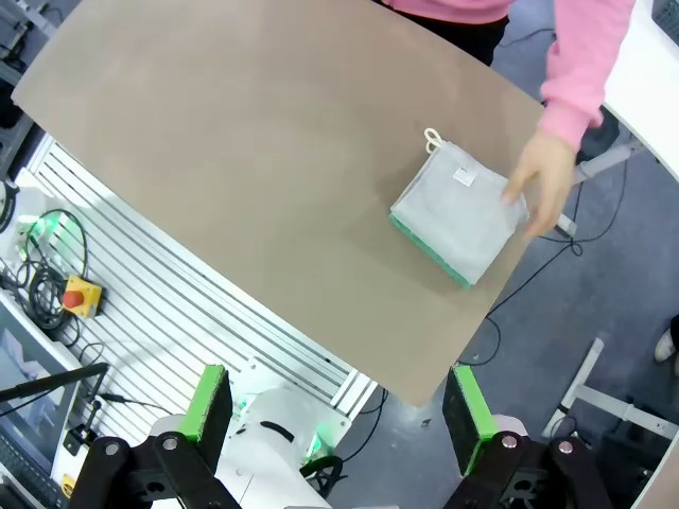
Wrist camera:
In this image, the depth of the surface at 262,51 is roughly 0.6 m.
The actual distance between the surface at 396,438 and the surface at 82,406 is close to 1.2 m.
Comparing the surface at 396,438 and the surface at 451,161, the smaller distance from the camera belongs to the surface at 451,161.
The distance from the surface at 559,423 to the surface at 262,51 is 1.8 m.
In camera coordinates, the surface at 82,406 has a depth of 0.7 m.
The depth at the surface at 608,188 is 1.5 m.
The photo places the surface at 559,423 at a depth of 1.4 m.
